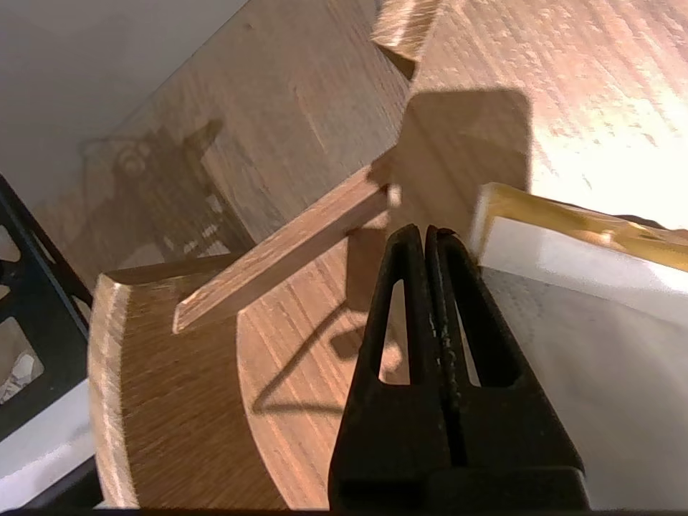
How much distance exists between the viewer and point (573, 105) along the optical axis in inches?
5.91

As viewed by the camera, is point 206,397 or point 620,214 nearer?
point 620,214

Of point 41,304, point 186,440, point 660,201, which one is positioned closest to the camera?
point 660,201

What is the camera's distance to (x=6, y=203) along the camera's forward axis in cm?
41.2

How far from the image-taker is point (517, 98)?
0.512 ft

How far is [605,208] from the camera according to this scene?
14.9cm

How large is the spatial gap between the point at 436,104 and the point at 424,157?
0.76 inches

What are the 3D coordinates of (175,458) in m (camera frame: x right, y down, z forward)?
(-0.100, 0.119, 0.280)

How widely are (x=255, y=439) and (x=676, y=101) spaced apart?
324 millimetres

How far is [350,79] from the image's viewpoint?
2.503ft

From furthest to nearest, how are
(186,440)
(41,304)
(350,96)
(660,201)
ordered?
(350,96) → (41,304) → (186,440) → (660,201)

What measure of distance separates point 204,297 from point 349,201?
0.11m

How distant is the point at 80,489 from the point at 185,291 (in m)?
0.19

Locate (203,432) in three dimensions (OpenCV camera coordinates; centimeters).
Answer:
(-9.0, 11.3, 30.5)

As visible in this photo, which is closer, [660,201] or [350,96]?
[660,201]

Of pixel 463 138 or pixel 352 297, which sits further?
pixel 352 297

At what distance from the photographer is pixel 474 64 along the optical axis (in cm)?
16.0

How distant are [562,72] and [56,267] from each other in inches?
15.79

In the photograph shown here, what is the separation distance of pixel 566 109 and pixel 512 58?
2.5cm

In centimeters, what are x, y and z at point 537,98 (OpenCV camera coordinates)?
(6.6, -5.4, 15.4)

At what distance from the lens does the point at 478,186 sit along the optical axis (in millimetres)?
162

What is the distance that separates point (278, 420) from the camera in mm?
335

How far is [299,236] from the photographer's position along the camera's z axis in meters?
0.23
